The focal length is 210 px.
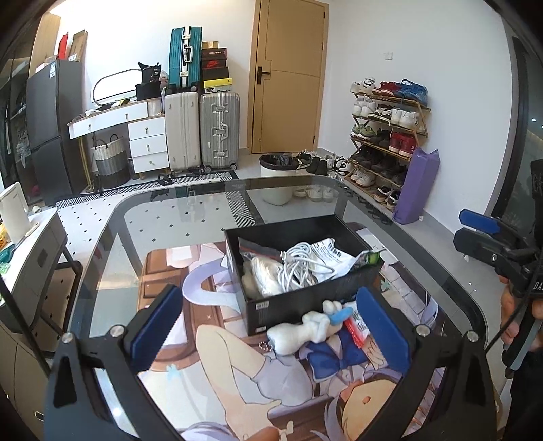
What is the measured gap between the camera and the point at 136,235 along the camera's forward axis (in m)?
0.365

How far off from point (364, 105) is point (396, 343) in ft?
5.973

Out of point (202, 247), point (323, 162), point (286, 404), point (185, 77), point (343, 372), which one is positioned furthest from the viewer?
point (323, 162)

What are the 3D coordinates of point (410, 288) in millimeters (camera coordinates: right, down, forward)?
(240, 107, 285)

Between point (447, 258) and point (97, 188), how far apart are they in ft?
9.591

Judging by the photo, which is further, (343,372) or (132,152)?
(132,152)

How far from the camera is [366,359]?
7.58 inches

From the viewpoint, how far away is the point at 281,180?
0.643 metres

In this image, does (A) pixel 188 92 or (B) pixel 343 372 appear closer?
(B) pixel 343 372

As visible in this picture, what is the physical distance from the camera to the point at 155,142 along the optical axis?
4.960ft

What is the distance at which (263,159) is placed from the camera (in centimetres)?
130.7

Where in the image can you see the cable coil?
(299,267)

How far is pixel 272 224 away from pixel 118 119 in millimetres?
1834

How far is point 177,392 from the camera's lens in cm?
14.8

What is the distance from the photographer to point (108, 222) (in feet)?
1.279

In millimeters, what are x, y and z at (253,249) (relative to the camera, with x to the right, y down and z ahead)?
(-23, 33, 279)

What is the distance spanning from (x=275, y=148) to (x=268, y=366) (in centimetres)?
249.9

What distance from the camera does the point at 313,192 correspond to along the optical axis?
2.044 ft

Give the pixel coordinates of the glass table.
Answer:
(169, 217)
